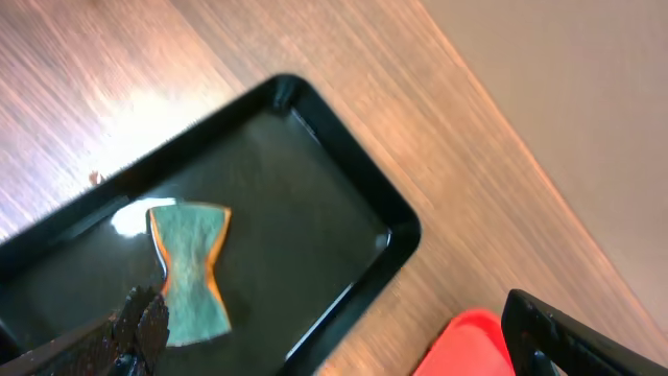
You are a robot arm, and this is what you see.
Relative to the end effector, the black tray seen at (359, 204) falls on the right.
